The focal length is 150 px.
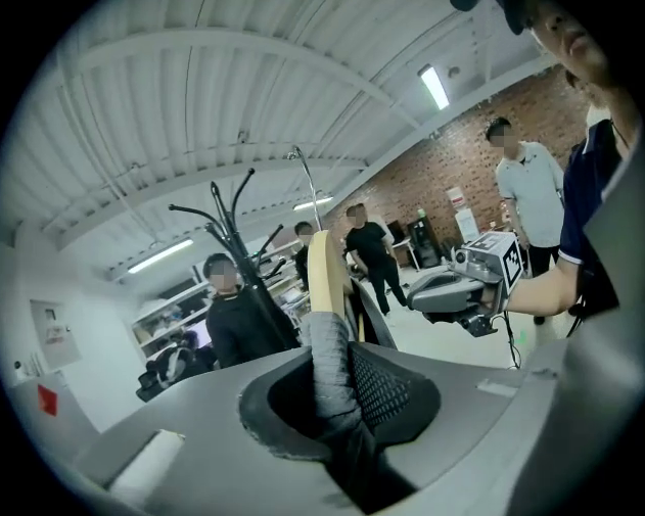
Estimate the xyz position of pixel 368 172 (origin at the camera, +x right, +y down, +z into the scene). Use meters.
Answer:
(1.082, -2.044, 3.289)

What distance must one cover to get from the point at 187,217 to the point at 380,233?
2.910 m

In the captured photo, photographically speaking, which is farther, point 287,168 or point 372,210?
point 372,210

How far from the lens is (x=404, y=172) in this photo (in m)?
2.731

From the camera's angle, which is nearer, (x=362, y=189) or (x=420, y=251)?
(x=420, y=251)

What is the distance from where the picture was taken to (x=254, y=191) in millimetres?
2483

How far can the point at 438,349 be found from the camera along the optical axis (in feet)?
3.679

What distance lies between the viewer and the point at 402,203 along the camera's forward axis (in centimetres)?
303.8

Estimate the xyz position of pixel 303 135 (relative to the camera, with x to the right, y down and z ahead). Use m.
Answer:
(-0.266, -1.647, 1.740)

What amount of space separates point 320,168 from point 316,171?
30.3cm

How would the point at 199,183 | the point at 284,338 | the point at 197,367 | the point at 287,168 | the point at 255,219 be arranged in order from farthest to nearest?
the point at 255,219, the point at 287,168, the point at 199,183, the point at 197,367, the point at 284,338

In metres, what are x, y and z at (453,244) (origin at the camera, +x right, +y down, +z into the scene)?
(2.618, -0.274, 2.516)

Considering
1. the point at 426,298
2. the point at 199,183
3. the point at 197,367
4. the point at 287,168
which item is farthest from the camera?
the point at 287,168

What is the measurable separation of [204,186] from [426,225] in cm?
373.9

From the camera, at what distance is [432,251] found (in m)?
2.667

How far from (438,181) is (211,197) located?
3.909 meters

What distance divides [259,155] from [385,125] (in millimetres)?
2201

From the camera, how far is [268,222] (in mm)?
3638

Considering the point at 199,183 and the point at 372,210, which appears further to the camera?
the point at 372,210

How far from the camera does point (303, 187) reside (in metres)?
3.309

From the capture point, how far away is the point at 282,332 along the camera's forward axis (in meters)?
0.456

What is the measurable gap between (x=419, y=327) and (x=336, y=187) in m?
3.905

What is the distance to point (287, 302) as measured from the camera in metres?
2.869
